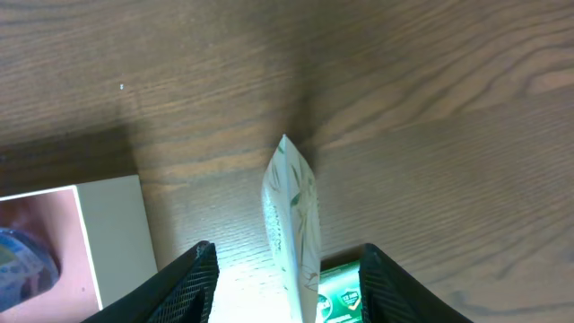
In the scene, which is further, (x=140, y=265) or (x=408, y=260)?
(x=408, y=260)

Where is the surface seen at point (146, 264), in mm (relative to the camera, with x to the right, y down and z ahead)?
(-136, 103, 286)

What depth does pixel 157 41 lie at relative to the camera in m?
0.301

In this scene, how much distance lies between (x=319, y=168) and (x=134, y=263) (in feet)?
0.651

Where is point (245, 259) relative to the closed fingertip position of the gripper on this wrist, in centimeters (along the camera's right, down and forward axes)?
(-4.1, 7.0, 21.2)

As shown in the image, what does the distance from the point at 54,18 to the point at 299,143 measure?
28.6 centimetres

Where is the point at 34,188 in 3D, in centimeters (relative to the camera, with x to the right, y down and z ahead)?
(-26.4, 3.0, 30.5)

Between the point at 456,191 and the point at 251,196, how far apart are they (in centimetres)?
21.5

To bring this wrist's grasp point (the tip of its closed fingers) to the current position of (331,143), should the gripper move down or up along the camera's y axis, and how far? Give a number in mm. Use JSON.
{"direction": "up", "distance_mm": 53}

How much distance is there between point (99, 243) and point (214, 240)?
11.0cm

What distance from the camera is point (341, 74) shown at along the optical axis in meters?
0.301

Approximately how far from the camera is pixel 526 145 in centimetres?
30.2

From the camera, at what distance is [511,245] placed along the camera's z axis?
12.02 inches

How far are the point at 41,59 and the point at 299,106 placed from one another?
0.274 meters

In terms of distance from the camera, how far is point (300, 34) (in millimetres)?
300

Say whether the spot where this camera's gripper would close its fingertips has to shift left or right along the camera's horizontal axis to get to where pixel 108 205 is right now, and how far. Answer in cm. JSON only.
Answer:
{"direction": "left", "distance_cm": 14.9}

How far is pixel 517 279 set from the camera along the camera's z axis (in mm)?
306

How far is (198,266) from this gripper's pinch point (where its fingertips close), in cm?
2.9

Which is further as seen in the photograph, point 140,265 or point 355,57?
point 355,57

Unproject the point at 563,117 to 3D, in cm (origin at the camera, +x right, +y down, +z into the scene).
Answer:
(29.2, -4.5, 30.1)

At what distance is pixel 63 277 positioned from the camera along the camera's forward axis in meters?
0.306

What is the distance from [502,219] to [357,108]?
0.636 ft

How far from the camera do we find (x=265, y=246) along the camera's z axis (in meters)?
0.306

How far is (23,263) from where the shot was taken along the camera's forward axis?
0.274 meters
